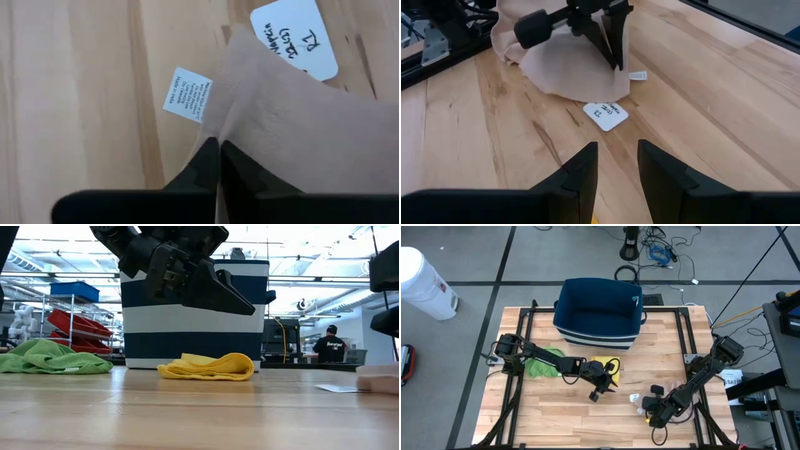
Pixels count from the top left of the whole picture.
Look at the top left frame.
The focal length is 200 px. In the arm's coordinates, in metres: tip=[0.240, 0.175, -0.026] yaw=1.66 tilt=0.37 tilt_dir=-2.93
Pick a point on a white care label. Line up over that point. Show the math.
White care label: at (187, 94)
Spot straight below the gripper: (220, 147)
Error right in the picture ≈ -0.017 m
Error up in the picture ≈ 0.028 m
Picture right, in the arm's axes = (cos(yaw), sin(yaw)) = (cos(1.66), sin(1.66)) = (-0.089, 0.996)
Picture up, in the arm's axes = (-sin(yaw), cos(yaw)) = (-0.996, -0.089)
Move = error right × picture right + error up × picture up = -0.017 × (-0.089, 0.996) + 0.028 × (-0.996, -0.089) = (-0.026, -0.019) m
New position = tip + move = (0.240, 0.175) + (-0.026, -0.019) = (0.214, 0.156) m
Length of the move = √((-0.026)² + (-0.019)²) = 0.032 m
Lined up already (within 0.02 m)? 0.032 ≥ 0.02, so no
